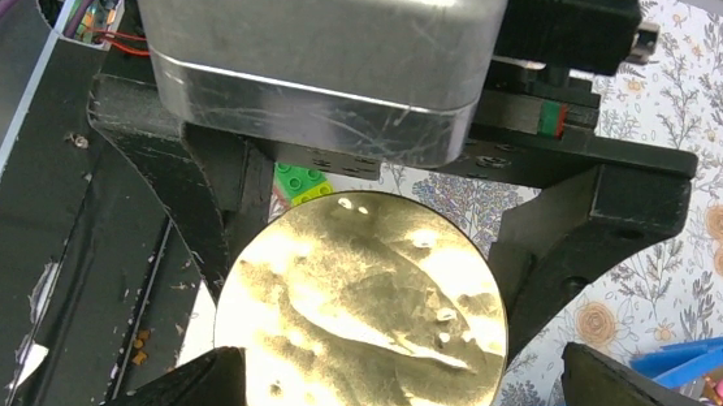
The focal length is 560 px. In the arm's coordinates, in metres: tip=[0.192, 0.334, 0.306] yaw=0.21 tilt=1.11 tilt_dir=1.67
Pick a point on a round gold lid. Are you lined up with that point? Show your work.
Round gold lid: pixel (362, 311)
Where the gripper would land if lowered straight down: (395, 360)
Error right in the image ~ -0.009 m
Error up in the image ~ 0.013 m
Image right, in the arm's axes = (cos(yaw), sin(yaw)) = (cos(0.21), sin(0.21)) = (0.978, 0.208)
Image up, in the arm's axes = (-sin(yaw), cos(yaw)) = (-0.208, 0.978)
Move = error right * image right + error up * image up = -0.009 * (0.978, 0.208) + 0.013 * (-0.208, 0.978) = (-0.012, 0.011) m
Target = tip + move = (0.192, 0.334) + (-0.012, 0.011) = (0.180, 0.345) m
Length of the move = sqrt((-0.012)**2 + 0.011**2) = 0.016 m
Lined up (within 0.02 m)? 0.016 < 0.02, so yes
